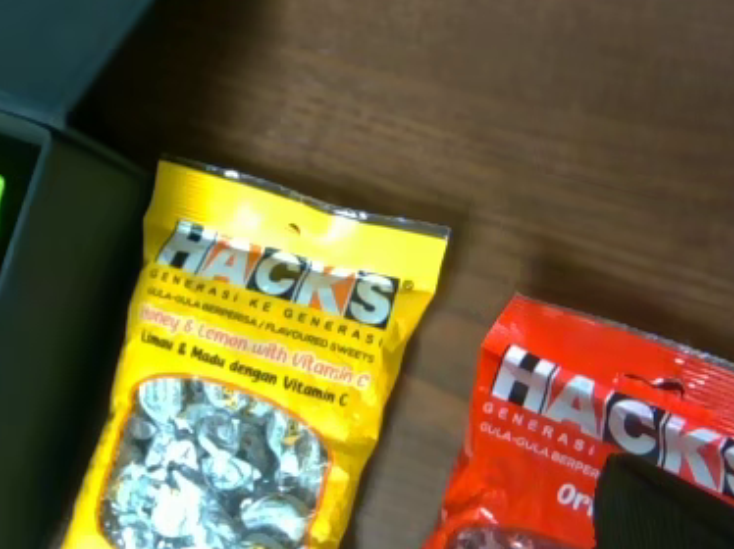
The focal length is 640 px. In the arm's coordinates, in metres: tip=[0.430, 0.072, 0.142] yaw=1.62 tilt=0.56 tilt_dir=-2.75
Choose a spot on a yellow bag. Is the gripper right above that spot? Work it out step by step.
Yellow bag: pixel (287, 285)
Spot straight below the gripper: (353, 409)
Error right in the image ≈ -0.024 m
Error up in the image ≈ 0.043 m
Image right, in the arm's axes = (cos(yaw), sin(yaw)) = (cos(1.62), sin(1.62)) = (-0.049, 0.999)
Image up, in the arm's axes = (-sin(yaw), cos(yaw)) = (-0.999, -0.049)
Move = error right * image right + error up * image up = -0.024 * (-0.049, 0.999) + 0.043 * (-0.999, -0.049) = (-0.042, -0.026) m
Target = tip + move = (0.430, 0.072) + (-0.042, -0.026) = (0.388, 0.046) m
Length of the move = sqrt((-0.042)^2 + (-0.026)^2) = 0.049 m
Lined up (within 0.02 m)? 0.049 >= 0.02, so no
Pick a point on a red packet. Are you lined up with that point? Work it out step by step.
Red packet: pixel (591, 391)
Spot straight below the gripper: (353, 409)
Error right in the image ≈ 0.078 m
Error up in the image ≈ 0.008 m
Image right, in the arm's axes = (cos(yaw), sin(yaw)) = (cos(1.62), sin(1.62)) = (-0.049, 0.999)
Image up, in the arm's axes = (-sin(yaw), cos(yaw)) = (-0.999, -0.049)
Move = error right * image right + error up * image up = 0.078 * (-0.049, 0.999) + 0.008 * (-0.999, -0.049) = (-0.012, 0.078) m
Target = tip + move = (0.430, 0.072) + (-0.012, 0.078) = (0.418, 0.150) m
Length of the move = sqrt((-0.012)^2 + 0.078^2) = 0.079 m
Lined up (within 0.02 m)? 0.079 >= 0.02, so no
